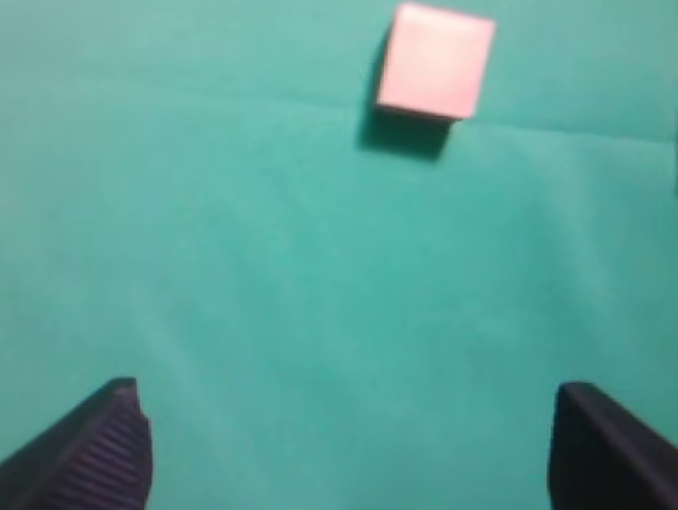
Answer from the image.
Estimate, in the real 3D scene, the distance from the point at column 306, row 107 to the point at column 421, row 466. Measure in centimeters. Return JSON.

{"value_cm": 13.9}

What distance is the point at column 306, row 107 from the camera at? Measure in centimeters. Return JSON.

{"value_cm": 24.6}

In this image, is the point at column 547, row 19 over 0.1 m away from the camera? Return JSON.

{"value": true}

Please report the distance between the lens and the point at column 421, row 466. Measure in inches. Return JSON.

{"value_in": 10.5}

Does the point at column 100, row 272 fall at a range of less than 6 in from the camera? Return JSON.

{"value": false}

